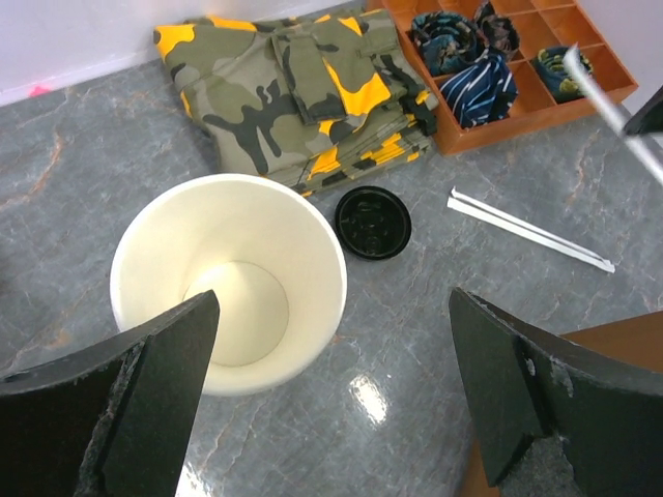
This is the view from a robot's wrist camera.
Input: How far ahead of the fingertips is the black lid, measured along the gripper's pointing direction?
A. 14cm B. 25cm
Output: B
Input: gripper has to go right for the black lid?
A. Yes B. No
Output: A
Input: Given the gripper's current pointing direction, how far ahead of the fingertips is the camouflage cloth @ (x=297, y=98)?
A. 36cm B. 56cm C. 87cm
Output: A
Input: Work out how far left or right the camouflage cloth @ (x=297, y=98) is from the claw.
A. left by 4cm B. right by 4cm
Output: A
